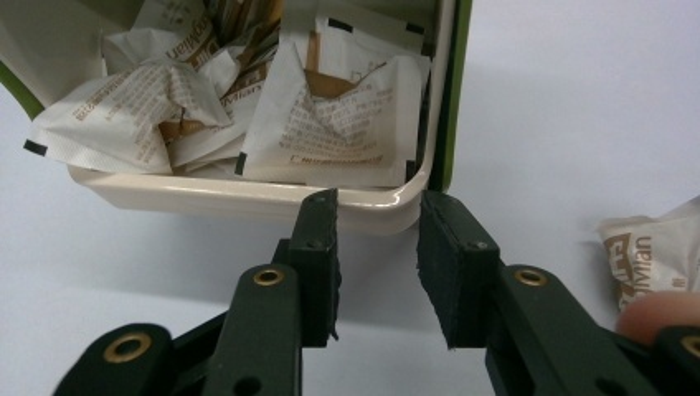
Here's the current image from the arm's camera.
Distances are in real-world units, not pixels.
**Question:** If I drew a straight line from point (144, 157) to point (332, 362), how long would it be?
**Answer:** 10.1 cm

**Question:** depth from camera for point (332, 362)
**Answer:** 14.2 cm

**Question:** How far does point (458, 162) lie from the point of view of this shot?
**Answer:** 18.5 cm

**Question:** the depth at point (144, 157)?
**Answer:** 11.4 cm

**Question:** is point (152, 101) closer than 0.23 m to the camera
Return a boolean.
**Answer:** True

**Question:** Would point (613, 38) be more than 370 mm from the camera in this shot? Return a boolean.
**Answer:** False

